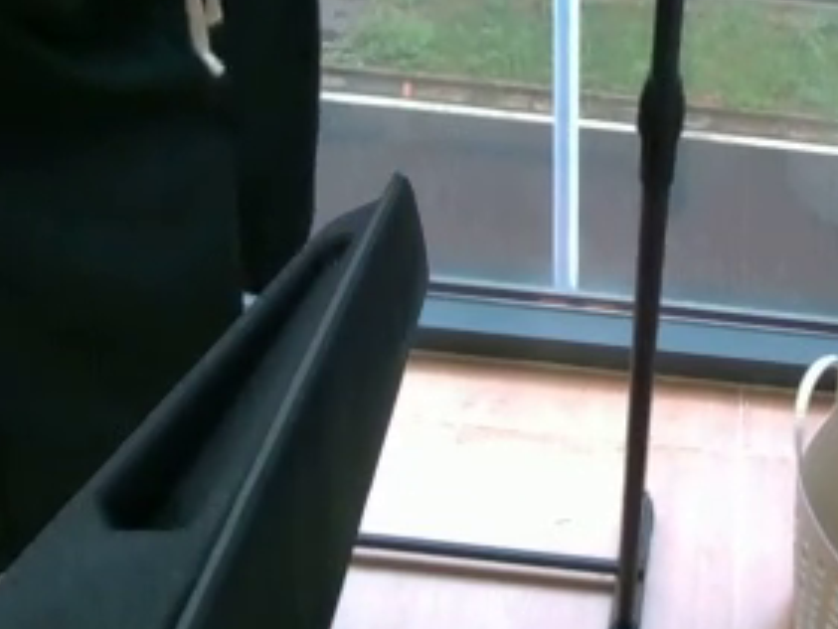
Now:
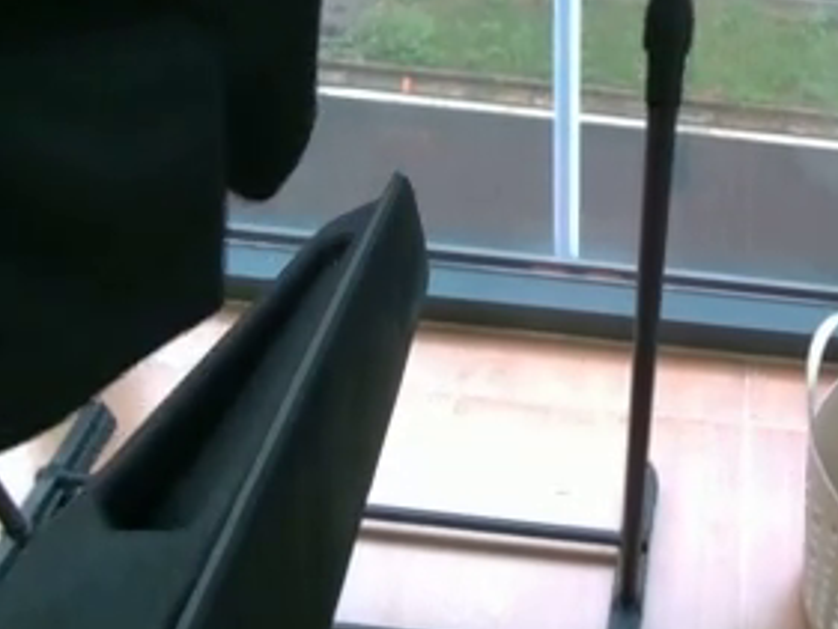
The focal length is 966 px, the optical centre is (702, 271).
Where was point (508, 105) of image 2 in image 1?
[508, 110]
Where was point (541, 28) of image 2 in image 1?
[540, 33]
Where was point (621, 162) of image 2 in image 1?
[620, 167]
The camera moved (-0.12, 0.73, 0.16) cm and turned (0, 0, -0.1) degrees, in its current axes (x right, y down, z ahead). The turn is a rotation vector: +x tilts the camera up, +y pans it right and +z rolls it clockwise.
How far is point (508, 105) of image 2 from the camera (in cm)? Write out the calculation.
Match in image 1: (508, 110)
Lens distortion: small
Without the rotation = (508, 110) rotated by (0, 0, 0.1) degrees = (508, 110)
Parallax in y = 110 - 105 = 5 px, too small to triangulate
Estimated depth: about 138.0 cm
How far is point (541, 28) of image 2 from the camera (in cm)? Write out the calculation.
Match in image 1: (540, 33)
Lens distortion: small
Without the rotation = (540, 33) rotated by (0, 0, 0.1) degrees = (540, 33)
Parallax in y = 33 - 28 = 5 px, too small to triangulate
Estimated depth: about 128.2 cm
